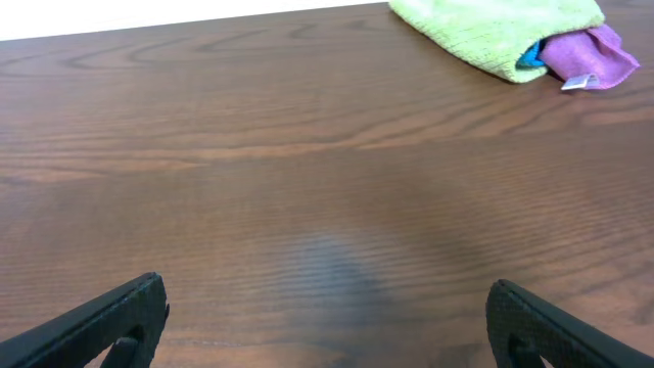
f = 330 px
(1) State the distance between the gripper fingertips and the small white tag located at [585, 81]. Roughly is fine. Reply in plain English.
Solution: The gap between the jaw tips and the small white tag located at [585, 81] is about 38 centimeters.
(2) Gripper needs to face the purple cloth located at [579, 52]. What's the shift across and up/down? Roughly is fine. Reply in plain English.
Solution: Before approaching the purple cloth located at [579, 52], the arm must first move 27 centimeters right and 5 centimeters up.
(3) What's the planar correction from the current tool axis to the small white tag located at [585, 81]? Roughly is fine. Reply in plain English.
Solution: In the gripper's frame, pointing the fingers straight at the small white tag located at [585, 81] calls for a shift of 26 centimeters right and 3 centimeters up.
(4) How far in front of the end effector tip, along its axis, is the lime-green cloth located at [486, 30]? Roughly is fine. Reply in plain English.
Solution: Along the gripper's pointing direction, the lime-green cloth located at [486, 30] lies ahead of the fingertips by 35 centimeters.
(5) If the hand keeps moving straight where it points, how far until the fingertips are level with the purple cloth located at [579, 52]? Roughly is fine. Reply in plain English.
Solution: Depth-wise, along the approach, the purple cloth located at [579, 52] lies in front of the fingers by 30 centimeters.
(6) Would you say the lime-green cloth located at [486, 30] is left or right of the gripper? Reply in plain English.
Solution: For alignment with the lime-green cloth located at [486, 30], the direction of travel is right.
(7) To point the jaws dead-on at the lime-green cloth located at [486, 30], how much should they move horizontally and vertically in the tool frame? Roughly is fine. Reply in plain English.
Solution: To center the lime-green cloth located at [486, 30] on the tool axis, the gripper moves 19 centimeters right and 7 centimeters up.
